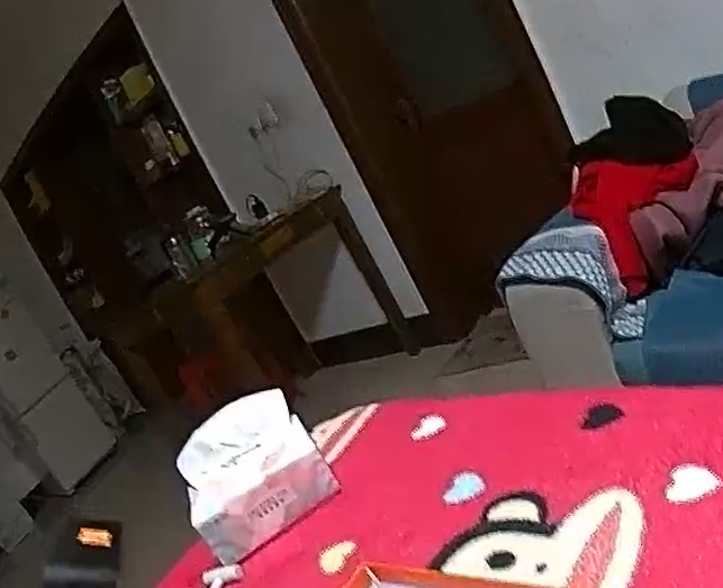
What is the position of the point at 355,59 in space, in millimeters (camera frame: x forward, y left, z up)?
(2564, 66, 904)

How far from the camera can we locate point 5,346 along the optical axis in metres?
4.048

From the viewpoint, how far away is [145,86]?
3.237 meters

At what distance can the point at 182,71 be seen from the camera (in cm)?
296.9

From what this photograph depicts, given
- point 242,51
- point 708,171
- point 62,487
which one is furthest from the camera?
point 62,487

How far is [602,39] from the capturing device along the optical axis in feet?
6.086

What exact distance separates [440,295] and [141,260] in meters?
2.577

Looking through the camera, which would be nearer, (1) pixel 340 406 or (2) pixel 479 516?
(2) pixel 479 516

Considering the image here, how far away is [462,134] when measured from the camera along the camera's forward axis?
2542 mm

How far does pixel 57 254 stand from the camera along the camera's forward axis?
4.521 m

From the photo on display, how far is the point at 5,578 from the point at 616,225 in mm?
3923

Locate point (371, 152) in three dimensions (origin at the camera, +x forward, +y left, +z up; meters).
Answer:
(2.589, -0.018, 0.535)

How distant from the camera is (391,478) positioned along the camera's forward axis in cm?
51.7

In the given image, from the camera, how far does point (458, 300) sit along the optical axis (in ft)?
9.083

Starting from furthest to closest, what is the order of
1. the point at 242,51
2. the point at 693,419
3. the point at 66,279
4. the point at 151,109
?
the point at 66,279
the point at 151,109
the point at 242,51
the point at 693,419

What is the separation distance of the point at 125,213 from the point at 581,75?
3.179 m

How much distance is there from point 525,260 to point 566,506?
1049 millimetres

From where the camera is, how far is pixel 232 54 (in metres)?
2.749

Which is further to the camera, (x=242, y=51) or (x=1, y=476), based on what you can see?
(x=1, y=476)

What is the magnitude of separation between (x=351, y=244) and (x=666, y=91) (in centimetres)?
138.1

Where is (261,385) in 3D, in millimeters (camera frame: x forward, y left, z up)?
(2409, 353, -303)

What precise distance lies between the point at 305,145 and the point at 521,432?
240.7 centimetres

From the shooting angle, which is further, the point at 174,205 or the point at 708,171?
the point at 174,205
